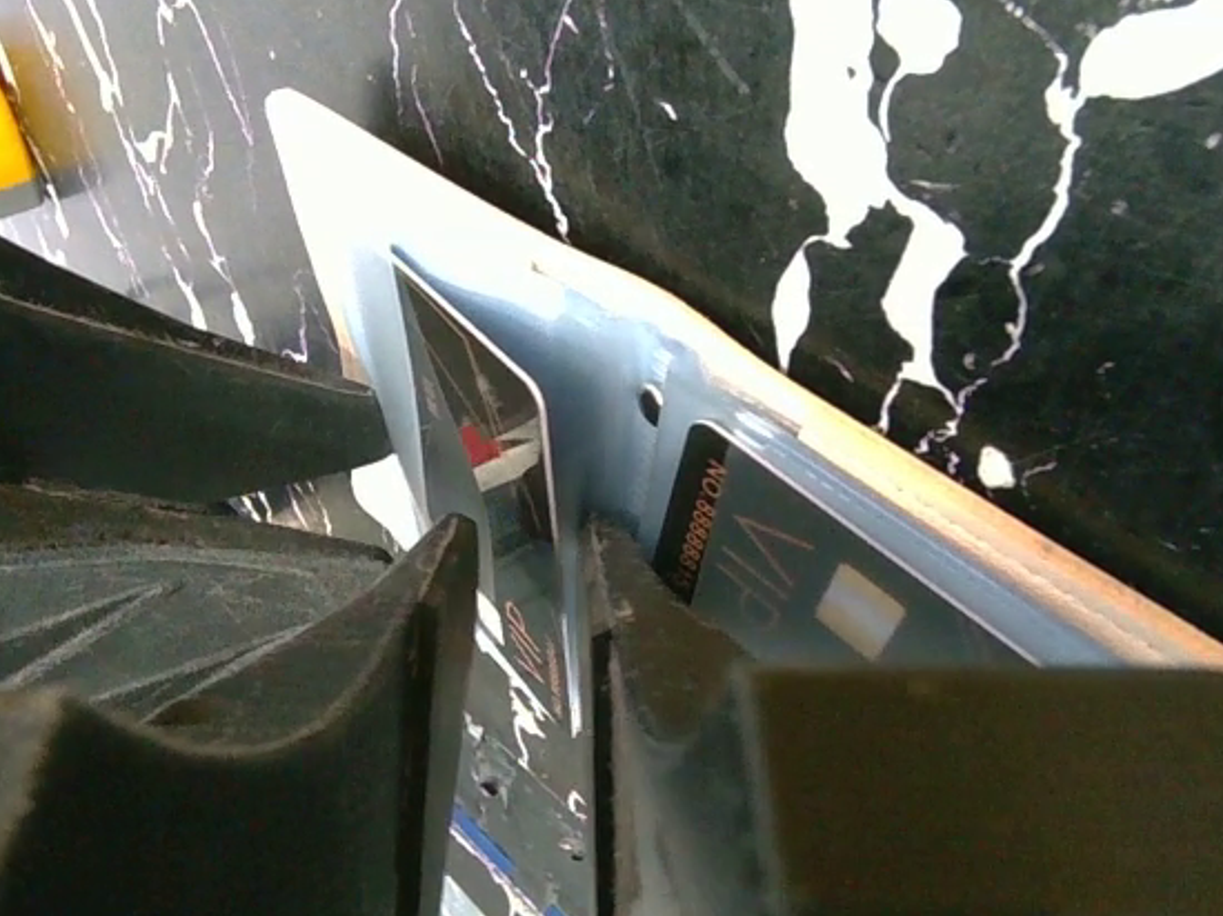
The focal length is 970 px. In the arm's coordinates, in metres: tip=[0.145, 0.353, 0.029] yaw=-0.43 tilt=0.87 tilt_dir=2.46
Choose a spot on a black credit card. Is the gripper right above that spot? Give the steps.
Black credit card: pixel (761, 559)
Spot straight below the gripper: (538, 521)
Error right in the picture ≈ 0.040 m
Error up in the picture ≈ 0.023 m (measured parallel to the ground, though from here the point appears below the landing spot)
Picture right, in the arm's axes = (cos(yaw), sin(yaw)) = (cos(-0.43), sin(-0.43)) = (0.909, -0.417)
Picture up, in the arm's axes = (-sin(yaw), cos(yaw)) = (0.417, 0.909)
Move = error right × picture right + error up × picture up = 0.040 × (0.909, -0.417) + 0.023 × (0.417, 0.909) = (0.046, 0.004) m
New position = tip + move = (0.145, 0.353) + (0.046, 0.004) = (0.191, 0.357) m
Length of the move = √(0.046² + 0.004²) = 0.046 m
Lined up (within 0.02 m)? 0.046 ≥ 0.02, so no
